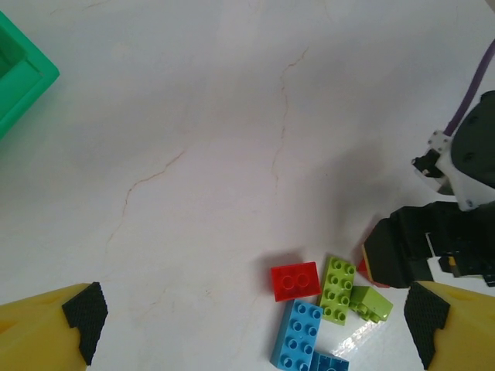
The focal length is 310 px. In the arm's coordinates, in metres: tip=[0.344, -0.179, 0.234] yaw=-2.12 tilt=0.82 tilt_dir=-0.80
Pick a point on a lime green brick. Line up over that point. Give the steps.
Lime green brick: at (339, 272)
Spot straight below the gripper: (196, 294)
Offset right in the image ≈ 0.149 m
Offset up in the image ≈ 0.019 m
Image right, in the arm's axes = (cos(yaw), sin(yaw)) = (cos(-2.12), sin(-2.12)) = (-0.522, -0.853)
Image up, in the arm's axes = (-sin(yaw), cos(yaw)) = (0.853, -0.522)
Move = offset right × image right + offset up × image up = 0.149 × (-0.522, -0.853) + 0.019 × (0.853, -0.522) = (-0.062, -0.137) m
Goal = tip + move = (0.344, -0.179) + (-0.062, -0.137) = (0.282, -0.316) m
Distance to move = √((-0.062)² + (-0.137)²) = 0.150 m
Lined up to begin with (within 0.02 m)? 0.150 ≥ 0.02, so no
